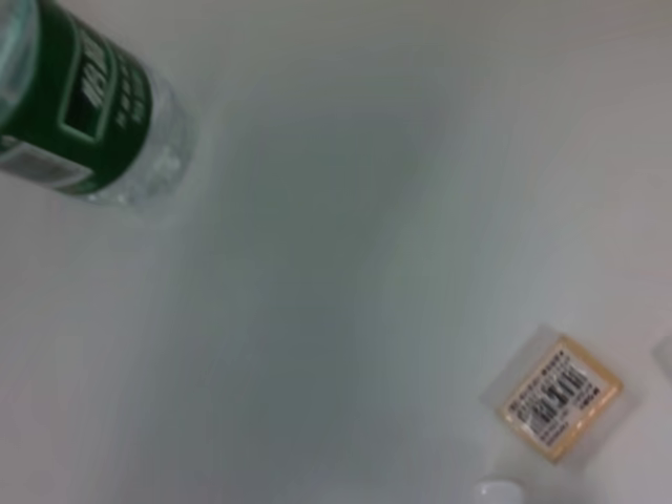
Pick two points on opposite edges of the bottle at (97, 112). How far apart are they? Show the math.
True size ≈ 6.4 cm
Edges: (97, 32), (97, 203)
Apparent size = 203 - 32 = 171 px
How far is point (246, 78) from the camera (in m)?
0.26
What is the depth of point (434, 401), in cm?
21.3
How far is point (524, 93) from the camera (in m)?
0.22
